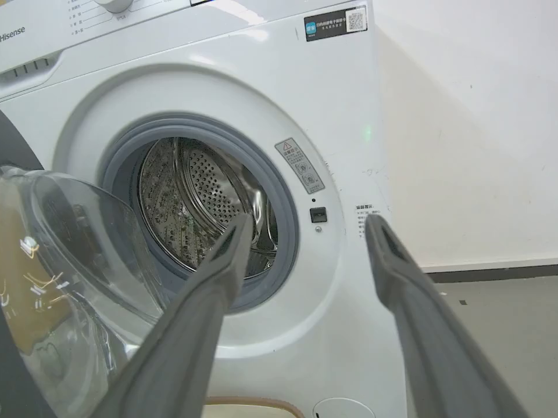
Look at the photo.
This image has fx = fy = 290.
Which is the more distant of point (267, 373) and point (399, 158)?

point (399, 158)

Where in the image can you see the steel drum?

(194, 198)

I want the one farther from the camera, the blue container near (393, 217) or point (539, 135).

can't see any blue container

